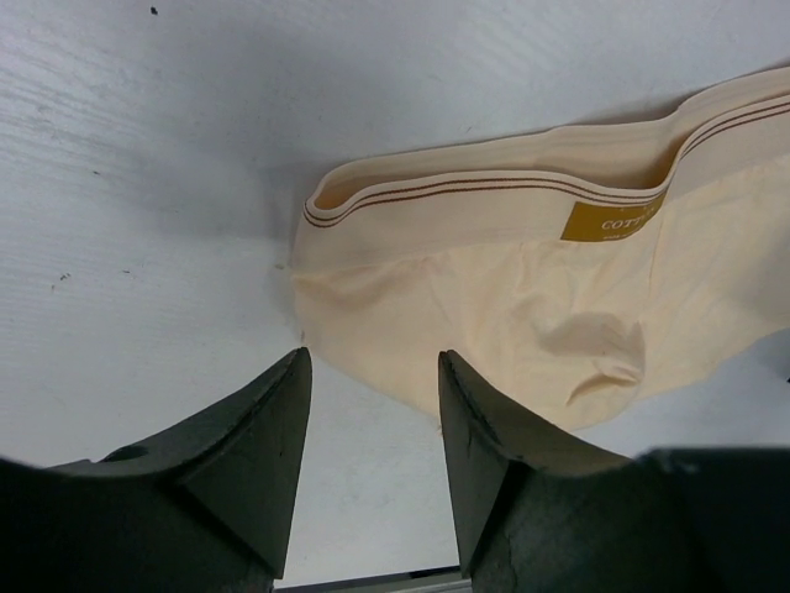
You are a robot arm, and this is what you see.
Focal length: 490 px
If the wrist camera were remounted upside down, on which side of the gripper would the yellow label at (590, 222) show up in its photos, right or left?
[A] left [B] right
A
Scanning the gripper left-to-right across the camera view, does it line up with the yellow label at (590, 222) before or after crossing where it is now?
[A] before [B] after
B
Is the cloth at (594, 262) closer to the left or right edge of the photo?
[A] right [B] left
A
